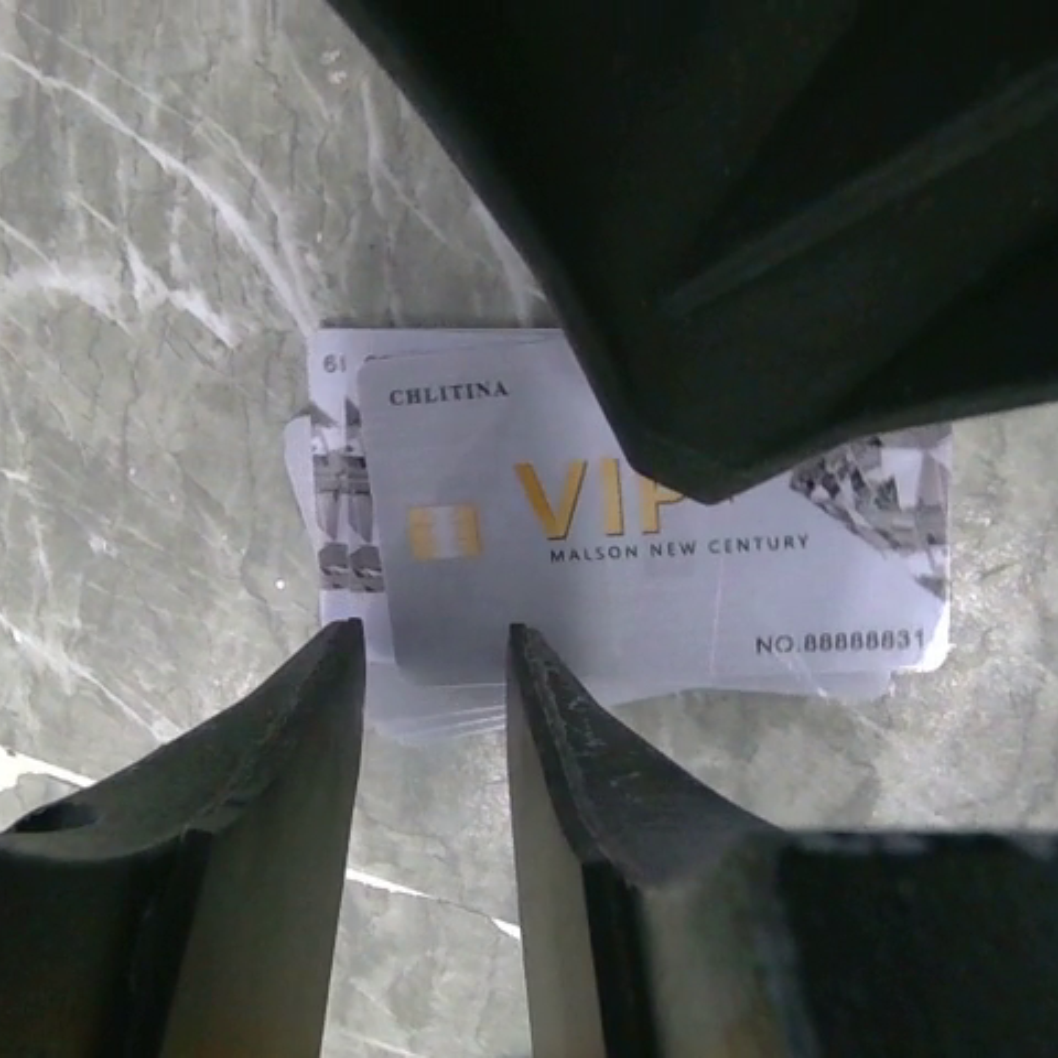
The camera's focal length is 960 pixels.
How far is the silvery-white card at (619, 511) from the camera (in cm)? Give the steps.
True size ≈ 8.7 cm
Edges: (375, 511), (944, 511)
Size in pixels = 944 − 375 = 569 px
Distance from the camera = focal length × true size / size in pixels = 960 × 8.7 / 569 = 14.7 cm
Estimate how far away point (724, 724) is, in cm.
15.6
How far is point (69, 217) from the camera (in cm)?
15.2
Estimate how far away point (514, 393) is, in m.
0.146
